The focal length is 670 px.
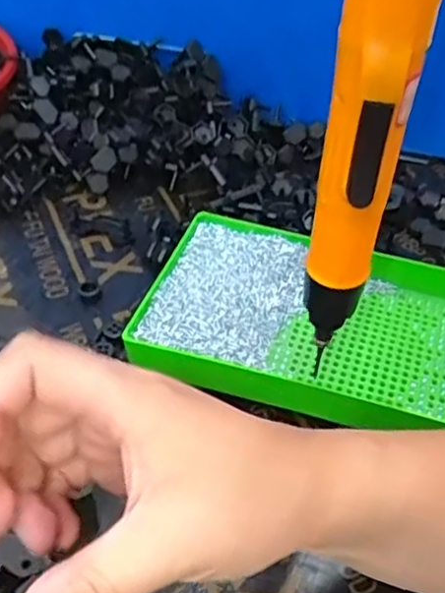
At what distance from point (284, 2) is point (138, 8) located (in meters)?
0.180

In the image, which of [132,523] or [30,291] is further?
[30,291]

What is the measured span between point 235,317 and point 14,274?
0.625 feet

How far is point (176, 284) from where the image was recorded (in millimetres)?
494

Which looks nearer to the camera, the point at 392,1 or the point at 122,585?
the point at 122,585

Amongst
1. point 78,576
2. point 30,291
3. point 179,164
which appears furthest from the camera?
point 179,164

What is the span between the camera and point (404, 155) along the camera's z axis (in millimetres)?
681

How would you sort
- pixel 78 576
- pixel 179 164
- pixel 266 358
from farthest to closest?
pixel 179 164 → pixel 266 358 → pixel 78 576

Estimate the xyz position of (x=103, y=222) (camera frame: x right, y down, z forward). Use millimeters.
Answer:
(-100, -63, 591)

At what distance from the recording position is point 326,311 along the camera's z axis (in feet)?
1.175

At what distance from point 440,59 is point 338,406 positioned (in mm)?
414

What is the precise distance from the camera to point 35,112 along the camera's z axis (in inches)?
25.55

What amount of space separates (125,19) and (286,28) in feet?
0.623

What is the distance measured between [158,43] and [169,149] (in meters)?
0.132

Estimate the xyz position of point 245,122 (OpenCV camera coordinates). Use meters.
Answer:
(0.024, -0.171, 0.664)

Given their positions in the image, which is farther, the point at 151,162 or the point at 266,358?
the point at 151,162

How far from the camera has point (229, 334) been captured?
1.530ft

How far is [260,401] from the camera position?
446 millimetres

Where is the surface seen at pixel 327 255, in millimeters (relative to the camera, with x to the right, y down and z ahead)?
(52, -20, 327)

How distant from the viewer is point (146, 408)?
0.730 feet

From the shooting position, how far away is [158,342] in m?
0.453

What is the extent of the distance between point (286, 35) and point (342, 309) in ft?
1.037

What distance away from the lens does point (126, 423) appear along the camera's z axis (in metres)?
0.221
